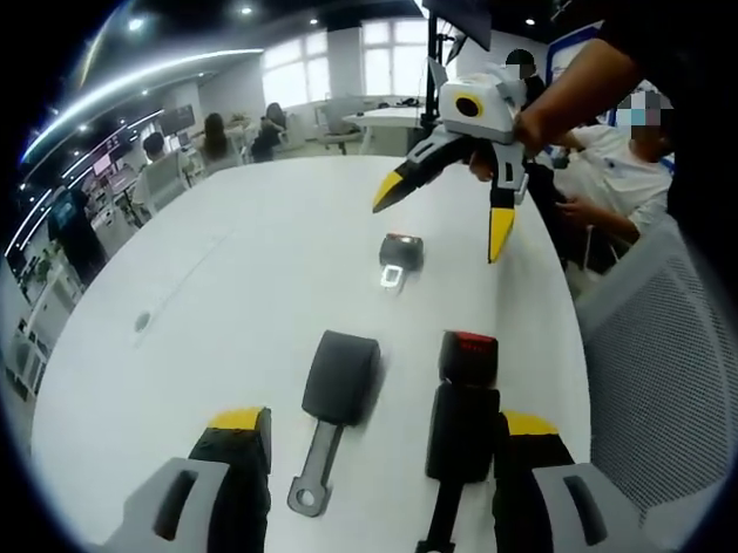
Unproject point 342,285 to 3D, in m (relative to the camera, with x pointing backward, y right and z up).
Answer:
(-0.298, -0.033, -0.011)

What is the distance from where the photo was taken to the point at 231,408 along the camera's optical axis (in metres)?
0.186

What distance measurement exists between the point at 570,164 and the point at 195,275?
1.345 m

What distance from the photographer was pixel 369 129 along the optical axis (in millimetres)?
1966

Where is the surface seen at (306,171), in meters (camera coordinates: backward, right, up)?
(-0.659, -0.181, 0.306)

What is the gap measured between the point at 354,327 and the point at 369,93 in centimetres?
468.2

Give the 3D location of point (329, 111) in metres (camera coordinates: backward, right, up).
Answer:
(-2.994, -0.595, 2.400)

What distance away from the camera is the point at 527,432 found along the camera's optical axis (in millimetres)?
68

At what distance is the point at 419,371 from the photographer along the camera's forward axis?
0.210 m

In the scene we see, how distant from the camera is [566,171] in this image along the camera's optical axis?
77.4cm

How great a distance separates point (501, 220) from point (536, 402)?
0.173 metres

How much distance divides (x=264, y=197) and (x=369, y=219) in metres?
0.299

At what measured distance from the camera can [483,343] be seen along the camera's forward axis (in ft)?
0.633

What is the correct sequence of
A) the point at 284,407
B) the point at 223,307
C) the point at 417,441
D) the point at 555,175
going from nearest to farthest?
the point at 417,441 → the point at 284,407 → the point at 223,307 → the point at 555,175

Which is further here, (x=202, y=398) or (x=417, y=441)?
(x=202, y=398)

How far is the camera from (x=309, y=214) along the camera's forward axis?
0.442 meters

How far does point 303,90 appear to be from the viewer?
3573 mm

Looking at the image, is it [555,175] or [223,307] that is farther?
[555,175]

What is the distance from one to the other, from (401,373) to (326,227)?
27.2 cm

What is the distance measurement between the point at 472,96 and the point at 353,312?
0.256 m

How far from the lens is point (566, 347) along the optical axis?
0.205m

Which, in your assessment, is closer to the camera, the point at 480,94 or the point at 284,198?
the point at 480,94

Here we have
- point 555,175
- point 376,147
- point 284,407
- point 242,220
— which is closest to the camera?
point 284,407
